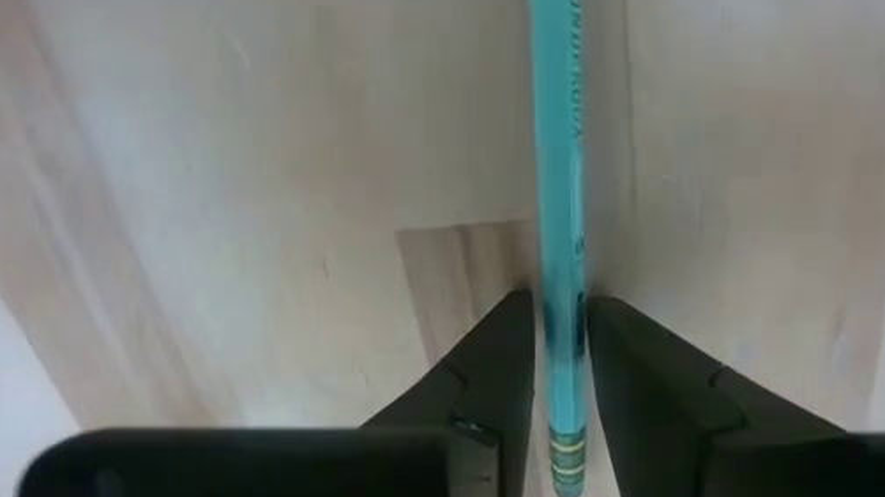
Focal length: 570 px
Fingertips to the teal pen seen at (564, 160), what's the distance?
3.4 cm
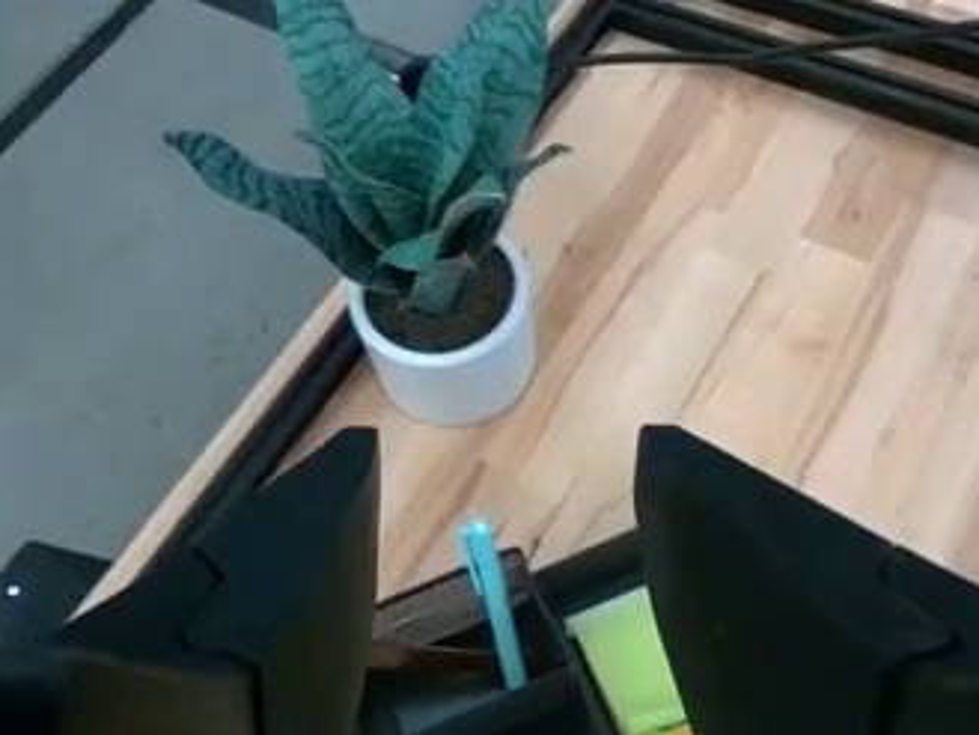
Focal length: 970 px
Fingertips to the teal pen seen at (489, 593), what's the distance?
30.4 cm
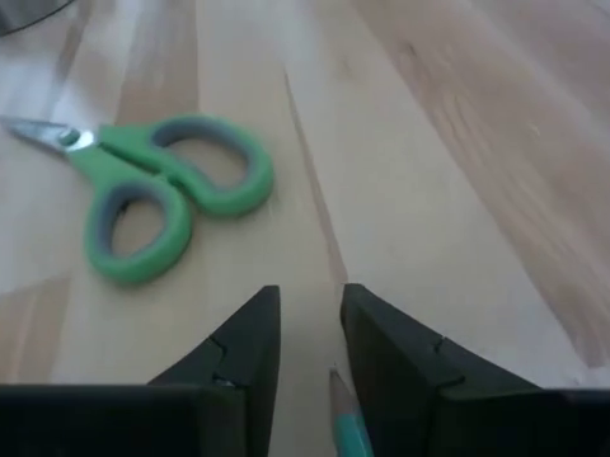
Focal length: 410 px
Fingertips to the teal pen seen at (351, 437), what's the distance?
3.4 cm
